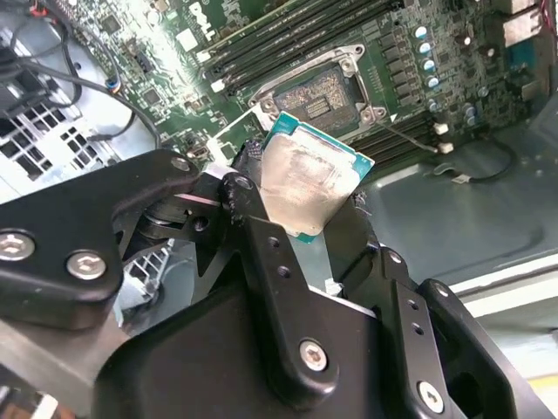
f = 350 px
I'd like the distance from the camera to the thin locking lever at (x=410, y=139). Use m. 0.307 metres or so.
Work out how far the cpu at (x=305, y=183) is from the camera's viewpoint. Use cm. The depth is 14.6 centimetres.
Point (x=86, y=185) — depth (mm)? I'd estimate 77 millimetres.
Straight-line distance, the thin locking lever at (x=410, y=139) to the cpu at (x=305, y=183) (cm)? ~20.0 centimetres
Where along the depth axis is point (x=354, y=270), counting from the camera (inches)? That's 4.9 inches.
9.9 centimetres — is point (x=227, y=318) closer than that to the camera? Yes
